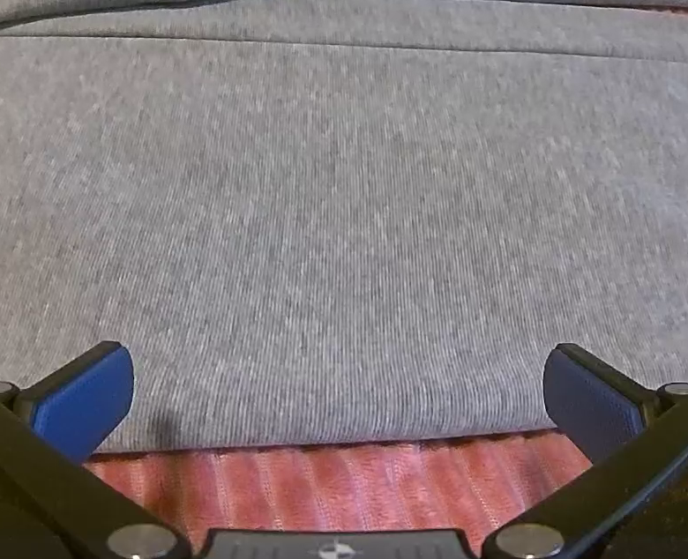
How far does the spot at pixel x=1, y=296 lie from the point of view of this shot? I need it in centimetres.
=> 20.4
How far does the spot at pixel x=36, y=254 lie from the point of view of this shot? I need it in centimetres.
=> 21.4
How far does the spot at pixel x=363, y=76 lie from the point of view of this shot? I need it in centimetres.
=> 29.0
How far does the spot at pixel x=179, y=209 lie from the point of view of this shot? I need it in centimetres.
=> 23.5
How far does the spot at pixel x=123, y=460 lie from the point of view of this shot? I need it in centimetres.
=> 18.3
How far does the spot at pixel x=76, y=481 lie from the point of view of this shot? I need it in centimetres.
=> 7.1
